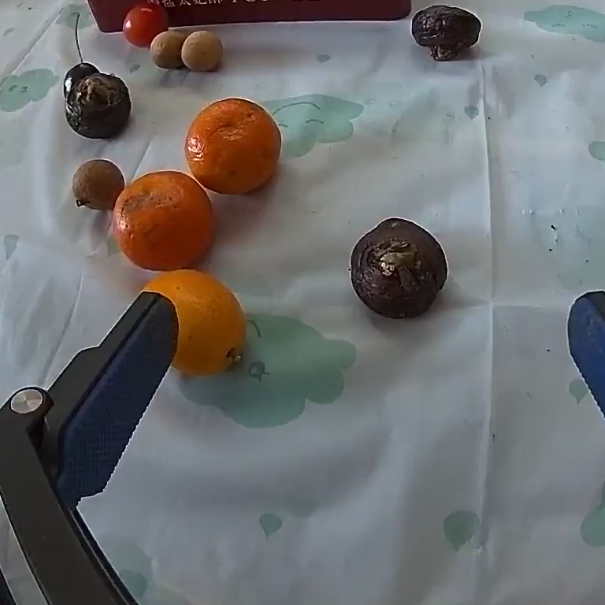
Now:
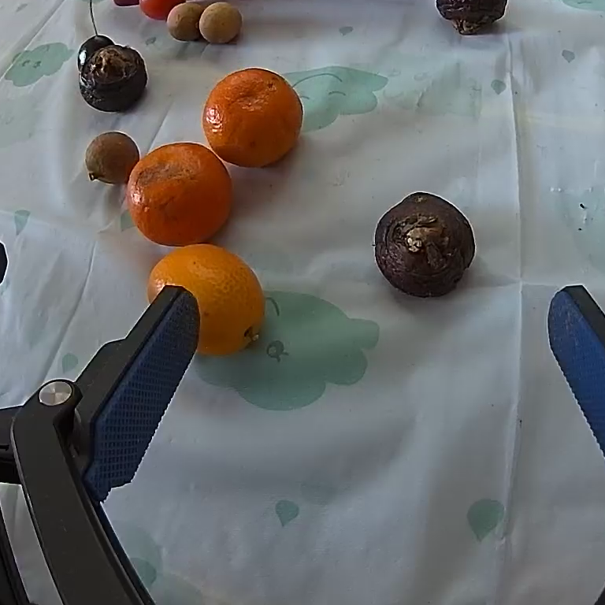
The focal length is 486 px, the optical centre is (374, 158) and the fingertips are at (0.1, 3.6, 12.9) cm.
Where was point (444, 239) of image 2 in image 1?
[416, 263]
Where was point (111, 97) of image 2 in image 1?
[96, 124]
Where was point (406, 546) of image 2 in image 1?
[385, 556]
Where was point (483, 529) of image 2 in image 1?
[459, 540]
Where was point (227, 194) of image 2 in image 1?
[209, 221]
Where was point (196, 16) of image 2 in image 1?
[178, 44]
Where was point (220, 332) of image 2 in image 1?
[204, 353]
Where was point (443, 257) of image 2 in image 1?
[415, 280]
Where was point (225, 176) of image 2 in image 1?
[207, 204]
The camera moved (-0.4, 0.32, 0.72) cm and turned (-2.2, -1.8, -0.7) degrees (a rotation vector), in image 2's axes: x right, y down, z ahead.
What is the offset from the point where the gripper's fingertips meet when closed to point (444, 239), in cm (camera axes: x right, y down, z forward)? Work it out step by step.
Same point in image 1: (416, 263)
Lens distortion: small
With the camera's turn undone = (416, 263) rotated by (2.2, 1.8, 0.7) degrees = (430, 245)
Disparity in x = 430 - 444 = -14 px
Pixels from centre = 430 - 374 = 56 px
Depth = (focal length * move right - pixels from centre * move ahead) / disparity = (486 * (-0.4) - 56 * 0.72) / (-14) = (-194.4 - 40.32) / (-14) = -234.72 / (-14) = 16.8 cm
Right of the camera = (x - centre x) * depth / focal length = (444 - 374) * 16.8 / 486 = 2.4 cm
Down from the camera = (y - centre y) * depth / focal length = (239 - 158) * 16.8 / 486 = 2.8 cm
From the fingertips = (right, down, depth) - fingertips = (2.4, 2.8, 16.8) - (0.1, 3.6, 12.9) = (2.3, -0.8, 3.9) cm
Between the fingers? no
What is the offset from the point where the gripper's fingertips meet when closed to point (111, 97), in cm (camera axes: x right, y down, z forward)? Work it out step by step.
Same point in image 1: (96, 124)
Lens distortion: too large to triangulate
Depth: about 22.3 cm
Right of the camera: about -13.6 cm
Down from the camera: about -3.1 cm
From the fingertips = (right, down, depth) - fingertips = (-13.6, -3.1, 22.3) - (0.1, 3.6, 12.9) = (-13.7, -6.7, 9.4) cm
Between the fingers? no
